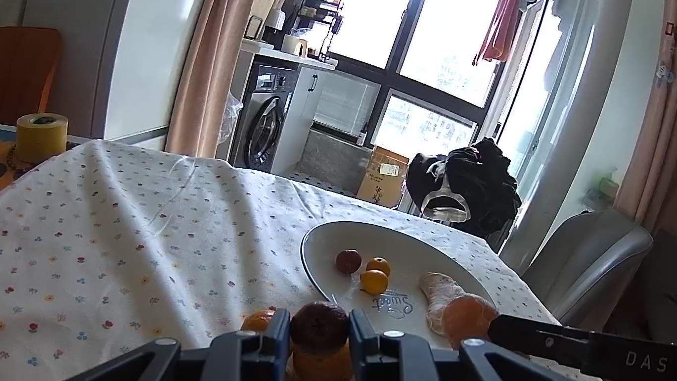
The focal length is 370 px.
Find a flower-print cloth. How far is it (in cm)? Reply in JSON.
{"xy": [114, 247], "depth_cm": 29.4}
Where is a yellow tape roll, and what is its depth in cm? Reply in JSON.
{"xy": [40, 133], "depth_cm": 36.7}
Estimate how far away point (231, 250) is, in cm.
36.1
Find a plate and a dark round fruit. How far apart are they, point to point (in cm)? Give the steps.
Plate: pixel (400, 309), depth ≈ 35.3 cm
Dark round fruit: pixel (320, 325), depth ≈ 13.3 cm
Difference across the image ≈ 9.1 cm
Depth difference = 35.3 − 13.3 = 22.0 cm
Total distance = √(difference across the image² + depth difference²) = √(9.1² + 22.0²) = 23.8 cm
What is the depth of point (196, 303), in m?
0.279
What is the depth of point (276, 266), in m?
0.354
